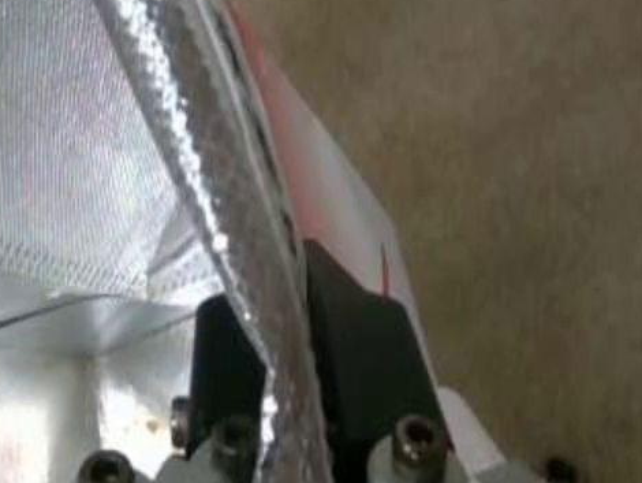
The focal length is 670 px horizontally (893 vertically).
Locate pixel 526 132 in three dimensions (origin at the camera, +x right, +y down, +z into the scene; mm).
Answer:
(216, -87, 746)

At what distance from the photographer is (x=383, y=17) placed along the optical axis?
33.58 inches

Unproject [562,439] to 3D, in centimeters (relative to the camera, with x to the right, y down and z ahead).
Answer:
(19.4, 12.2, 57.0)

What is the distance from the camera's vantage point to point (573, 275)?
0.652 meters

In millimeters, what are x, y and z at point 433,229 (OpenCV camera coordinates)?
(109, -8, 683)

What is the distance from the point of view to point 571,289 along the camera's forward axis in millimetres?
645

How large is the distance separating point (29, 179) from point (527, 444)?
1.603 ft

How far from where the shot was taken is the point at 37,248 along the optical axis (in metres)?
0.181

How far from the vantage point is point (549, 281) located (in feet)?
2.131

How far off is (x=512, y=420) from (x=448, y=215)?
0.176m

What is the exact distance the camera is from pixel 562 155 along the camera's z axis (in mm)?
727

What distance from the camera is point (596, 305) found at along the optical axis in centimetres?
63.6

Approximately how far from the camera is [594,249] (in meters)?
0.667

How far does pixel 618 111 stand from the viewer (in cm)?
75.3

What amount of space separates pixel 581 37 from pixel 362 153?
0.283 metres
